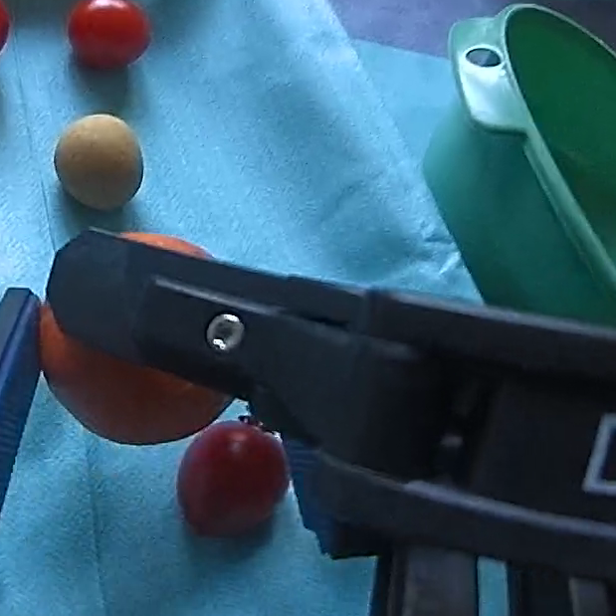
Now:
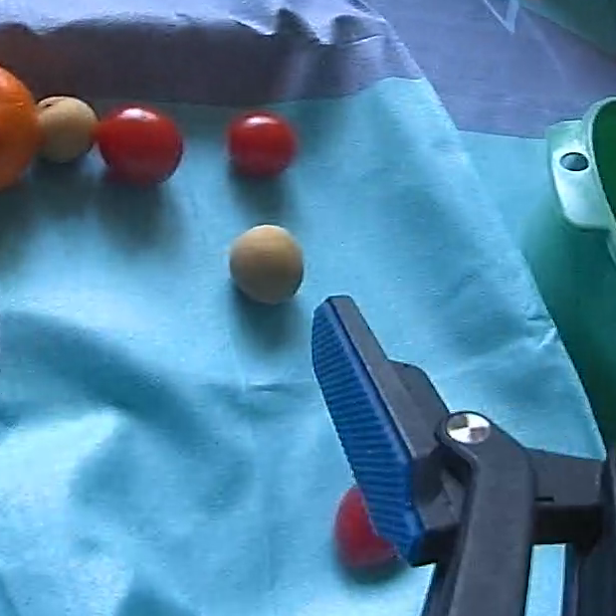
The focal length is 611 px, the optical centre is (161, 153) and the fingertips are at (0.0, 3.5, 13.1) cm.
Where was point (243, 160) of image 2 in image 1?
[85, 48]
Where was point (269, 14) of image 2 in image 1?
out of view
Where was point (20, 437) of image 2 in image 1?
out of view
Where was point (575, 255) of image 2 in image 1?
[485, 163]
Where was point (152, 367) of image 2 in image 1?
out of view
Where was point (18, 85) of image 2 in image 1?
out of view
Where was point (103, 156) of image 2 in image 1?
out of view
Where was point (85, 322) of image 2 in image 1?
out of view
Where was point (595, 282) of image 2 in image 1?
[510, 196]
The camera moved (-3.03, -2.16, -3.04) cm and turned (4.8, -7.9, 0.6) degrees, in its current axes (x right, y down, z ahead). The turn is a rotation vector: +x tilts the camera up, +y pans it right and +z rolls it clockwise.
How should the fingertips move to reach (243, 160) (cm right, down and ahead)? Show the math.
In image 1: (85, 48)
Lens distortion: small
Without the rotation = (85, 48) rotated by (-4.8, 7.9, -0.6) degrees = (169, 101)
Parallax in x = 169 - 243 = -74 px
Pixels from centre = 169 - 161 = 8 px
Depth = (focal length * move right - pixels from centre * move ahead) / parallax = (611 * (-3.03) - 8 * (-3.04)) / (-74) = (-1851.33 - (-24.32)) / (-74) = -1827.01 / (-74) = 24.7 cm
Right of the camera = (x - centre x) * depth / focal length = (243 - 161) * 24.7 / 611 = 3.3 cm
Down from the camera = (y - centre y) * depth / focal length = (160 - 153) * 24.7 / 611 = 0.3 cm
Offset = (right, down, depth) - fingertips = (3.3, 0.3, 24.7) - (0.0, 3.5, 13.1) = (3.3, -3.2, 11.6) cm
Between the fingers? no
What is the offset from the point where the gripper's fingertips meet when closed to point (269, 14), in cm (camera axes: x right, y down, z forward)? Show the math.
In image 1: out of view, so can't triangulate
Estimated depth: about 26.9 cm
Right of the camera: about 4.9 cm
Down from the camera: about -6.3 cm
Offset = (right, down, depth) - fingertips = (4.9, -6.3, 26.9) - (0.0, 3.5, 13.1) = (4.9, -9.8, 13.8) cm
Between the fingers? no
